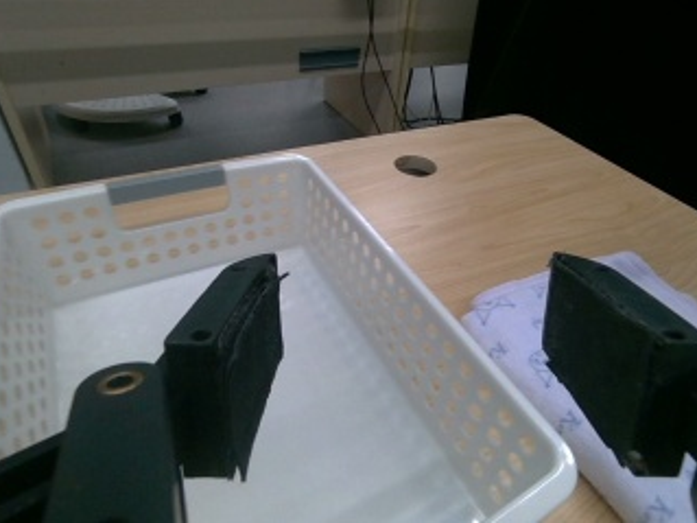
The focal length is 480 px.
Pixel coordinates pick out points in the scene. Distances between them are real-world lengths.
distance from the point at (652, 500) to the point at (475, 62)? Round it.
around 55 inches

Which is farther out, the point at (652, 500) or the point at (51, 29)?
the point at (51, 29)

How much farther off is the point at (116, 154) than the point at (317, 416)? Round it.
around 54 inches

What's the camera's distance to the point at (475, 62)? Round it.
around 56 inches

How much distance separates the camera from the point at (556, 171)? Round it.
around 22 inches

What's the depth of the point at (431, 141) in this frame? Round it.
around 23 inches

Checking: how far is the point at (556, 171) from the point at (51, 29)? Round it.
around 47 inches

